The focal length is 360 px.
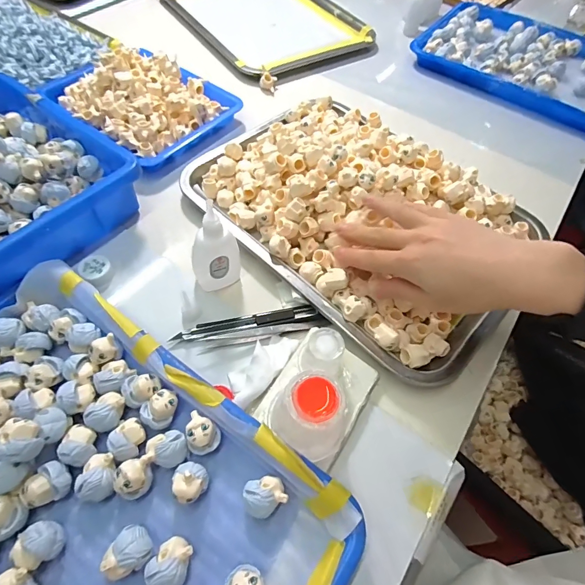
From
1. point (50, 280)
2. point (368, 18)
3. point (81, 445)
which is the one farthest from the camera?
point (368, 18)

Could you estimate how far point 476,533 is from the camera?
0.59 meters

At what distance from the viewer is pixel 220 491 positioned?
0.849ft

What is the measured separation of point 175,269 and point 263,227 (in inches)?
3.87

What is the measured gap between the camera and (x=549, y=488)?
45.9cm

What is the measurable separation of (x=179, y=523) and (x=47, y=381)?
0.471 feet

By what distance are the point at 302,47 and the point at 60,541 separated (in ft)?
2.30

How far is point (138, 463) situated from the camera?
244 mm

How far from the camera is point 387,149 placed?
40.4cm

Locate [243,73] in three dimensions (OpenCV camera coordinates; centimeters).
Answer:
(-7.5, -33.2, 55.2)

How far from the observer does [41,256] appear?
33.1 centimetres

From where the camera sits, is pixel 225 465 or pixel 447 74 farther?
pixel 447 74

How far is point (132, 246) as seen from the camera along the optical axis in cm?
37.1

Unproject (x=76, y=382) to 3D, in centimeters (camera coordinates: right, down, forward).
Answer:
(-16.2, 6.8, 27.3)

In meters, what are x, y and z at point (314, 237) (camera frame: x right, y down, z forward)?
(0.023, -0.057, 0.379)

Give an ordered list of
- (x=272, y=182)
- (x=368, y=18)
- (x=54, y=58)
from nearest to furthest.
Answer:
1. (x=272, y=182)
2. (x=54, y=58)
3. (x=368, y=18)

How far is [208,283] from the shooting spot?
338mm

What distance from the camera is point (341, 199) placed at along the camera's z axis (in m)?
0.38

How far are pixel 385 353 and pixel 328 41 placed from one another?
1.841 feet

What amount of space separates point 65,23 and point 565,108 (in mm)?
751

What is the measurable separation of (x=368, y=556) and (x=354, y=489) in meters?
0.04

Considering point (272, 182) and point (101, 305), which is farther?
point (272, 182)
